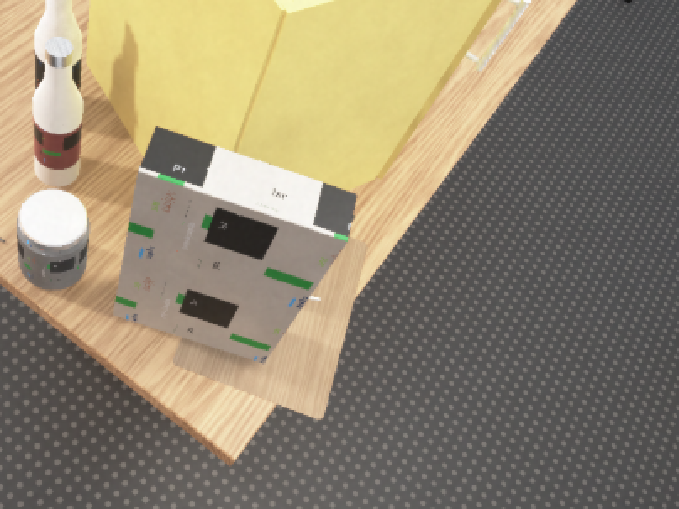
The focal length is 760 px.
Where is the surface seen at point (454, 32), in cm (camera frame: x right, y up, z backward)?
(12.6, 25.1, -91.1)

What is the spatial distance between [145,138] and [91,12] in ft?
0.61

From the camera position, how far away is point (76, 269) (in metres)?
0.90

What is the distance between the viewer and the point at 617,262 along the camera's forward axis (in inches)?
86.41

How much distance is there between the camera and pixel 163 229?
0.75 m

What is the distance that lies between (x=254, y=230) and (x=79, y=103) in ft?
1.07

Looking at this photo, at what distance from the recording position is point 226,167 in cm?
71.0

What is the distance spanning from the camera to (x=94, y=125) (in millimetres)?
1062

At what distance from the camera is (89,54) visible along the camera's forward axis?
1086 millimetres

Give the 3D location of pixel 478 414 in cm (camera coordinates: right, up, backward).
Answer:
(31.2, -36.9, -181.9)

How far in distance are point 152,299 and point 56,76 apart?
10.90 inches

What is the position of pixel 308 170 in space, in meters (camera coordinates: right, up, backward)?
(-0.043, 0.109, -1.001)

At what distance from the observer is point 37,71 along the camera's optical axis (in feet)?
3.17

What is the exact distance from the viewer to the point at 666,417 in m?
1.99

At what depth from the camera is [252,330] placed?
89.7cm
